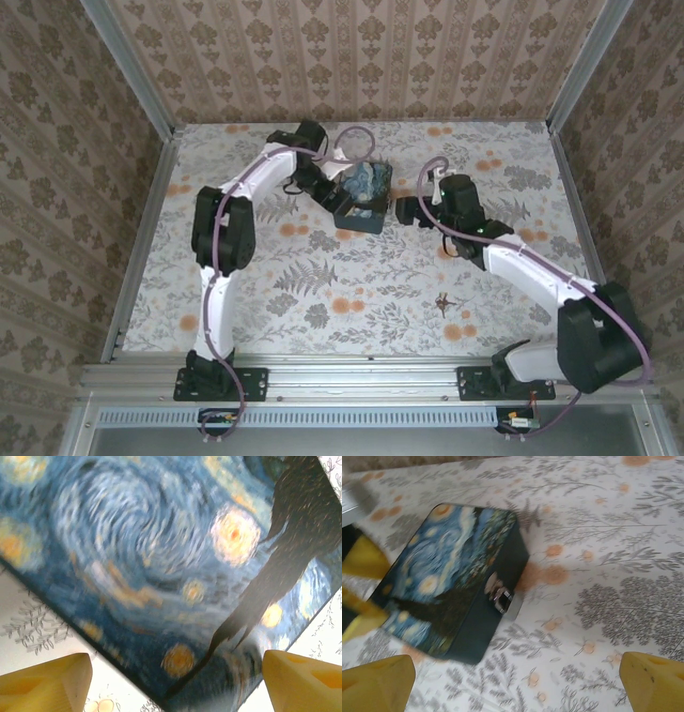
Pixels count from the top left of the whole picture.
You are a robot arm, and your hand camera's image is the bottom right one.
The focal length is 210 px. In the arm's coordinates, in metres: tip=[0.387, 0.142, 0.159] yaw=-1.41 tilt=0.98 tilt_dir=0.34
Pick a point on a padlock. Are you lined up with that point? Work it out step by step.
Padlock: pixel (500, 599)
Where the gripper would land, going straight down: (552, 684)
Offset right in the picture: about -0.043 m
Offset up in the picture: about 0.083 m
Picture right, in the arm's axes = (cos(yaw), sin(yaw)) = (cos(-1.41), sin(-1.41)) = (0.160, -0.987)
Picture up, in the arm's axes = (-sin(yaw), cos(yaw)) = (0.987, 0.160)
Move = offset right * picture right + offset up * picture up = -0.043 * (0.160, -0.987) + 0.083 * (0.987, 0.160) = (0.075, 0.056) m
New position = tip + move = (0.387, 0.142) + (0.075, 0.056) = (0.462, 0.198) m
Distance to move = sqrt(0.075^2 + 0.056^2) = 0.094 m
Lined up (within 0.02 m)? 0.094 >= 0.02, so no
